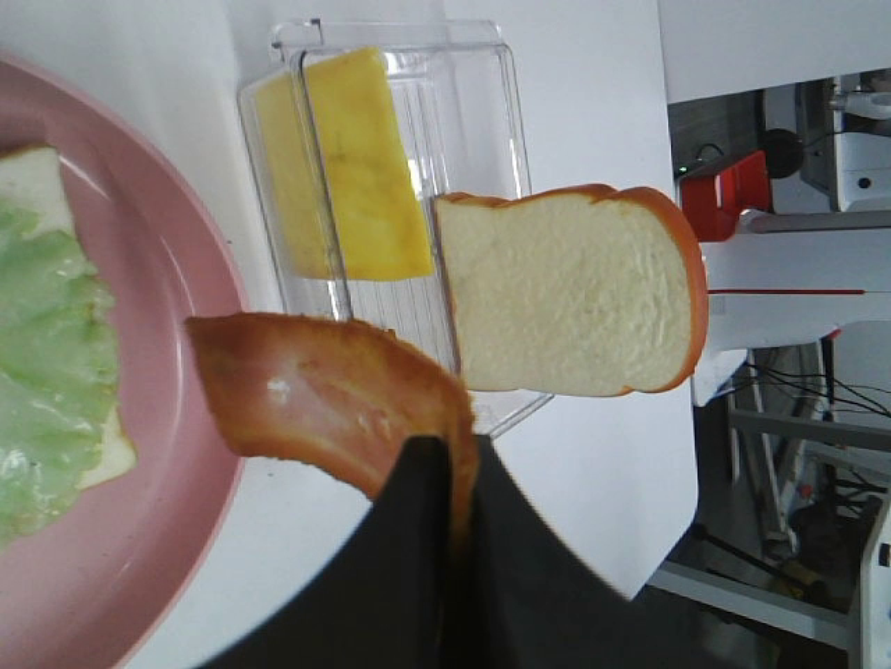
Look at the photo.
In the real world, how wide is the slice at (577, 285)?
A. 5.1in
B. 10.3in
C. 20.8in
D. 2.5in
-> A
